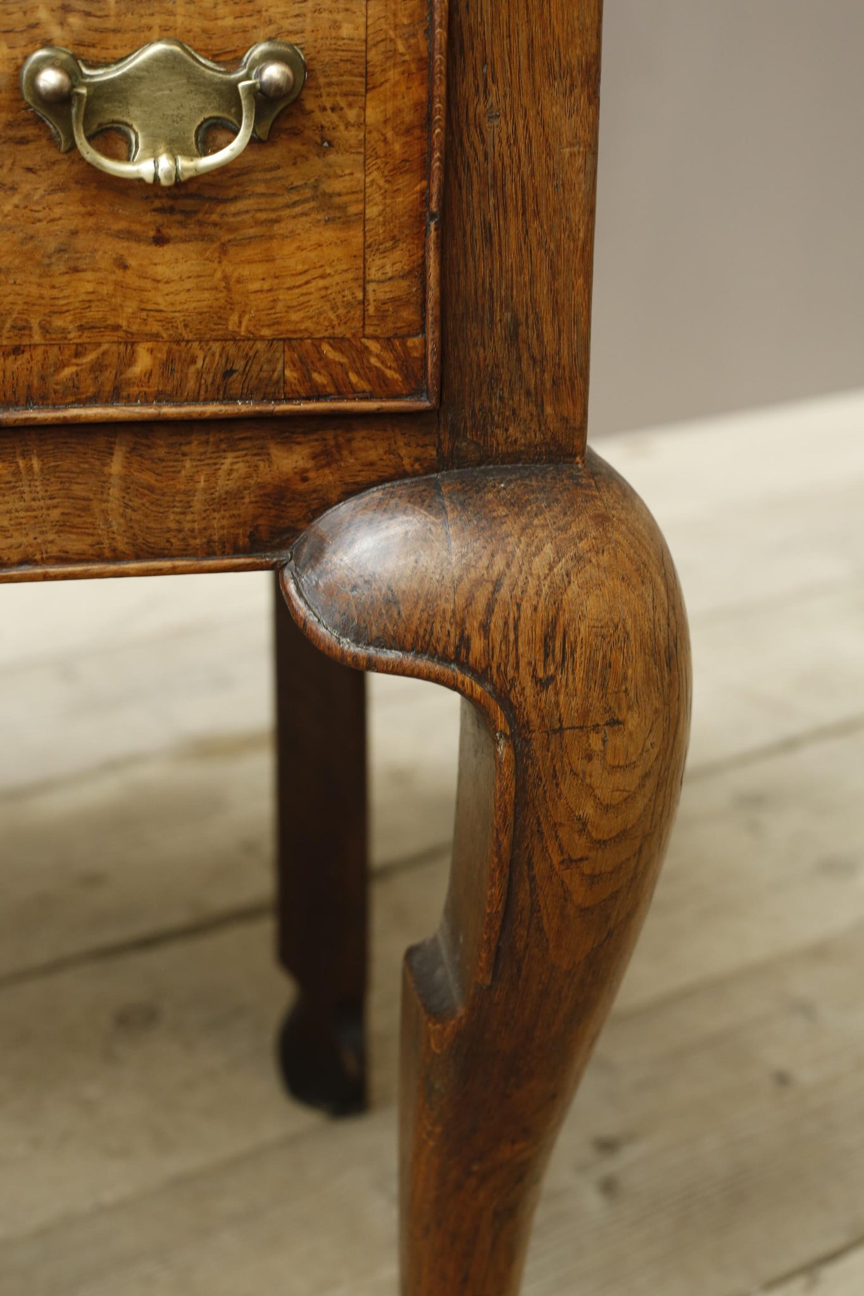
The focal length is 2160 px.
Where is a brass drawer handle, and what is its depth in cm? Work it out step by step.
Pixel: (163, 102)
Edge pixels: (34, 108), (295, 97)
Size in the image = sqrt((295 - 34)**2 + (108 - 97)**2) = 261 px
Real size ~ 8.5 cm
Depth = focal length * real size / size in the image = 2160 * 8.5 / 261 = 70.3 cm
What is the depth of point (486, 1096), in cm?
83.2
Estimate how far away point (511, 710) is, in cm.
76.0
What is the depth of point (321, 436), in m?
0.77
